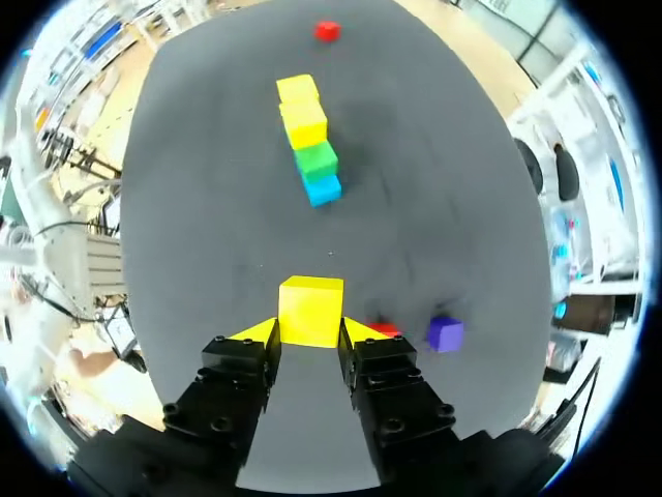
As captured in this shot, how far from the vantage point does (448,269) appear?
0.22 m

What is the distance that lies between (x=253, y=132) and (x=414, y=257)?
244 millimetres

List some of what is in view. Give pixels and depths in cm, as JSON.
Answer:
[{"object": "yellow cube", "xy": [311, 304], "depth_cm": 9.7}]

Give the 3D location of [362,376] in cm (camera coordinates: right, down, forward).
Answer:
(1.6, 4.7, 6.4)

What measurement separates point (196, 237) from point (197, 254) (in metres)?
0.02

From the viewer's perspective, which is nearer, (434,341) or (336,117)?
(434,341)

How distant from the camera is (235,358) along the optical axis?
0.06 meters

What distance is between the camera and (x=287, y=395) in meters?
0.21

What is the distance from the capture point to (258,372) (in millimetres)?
64

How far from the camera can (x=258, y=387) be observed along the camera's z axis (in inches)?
2.39

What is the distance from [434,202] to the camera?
229 millimetres

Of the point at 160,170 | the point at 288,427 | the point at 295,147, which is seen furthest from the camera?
the point at 160,170

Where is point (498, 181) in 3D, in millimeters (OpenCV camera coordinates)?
(268, -86, 228)

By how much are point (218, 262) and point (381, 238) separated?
18.1cm

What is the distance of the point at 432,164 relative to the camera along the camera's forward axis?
23.4 cm

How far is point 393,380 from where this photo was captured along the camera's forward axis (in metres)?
0.06

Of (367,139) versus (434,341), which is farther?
(367,139)

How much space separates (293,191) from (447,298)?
21.8 cm
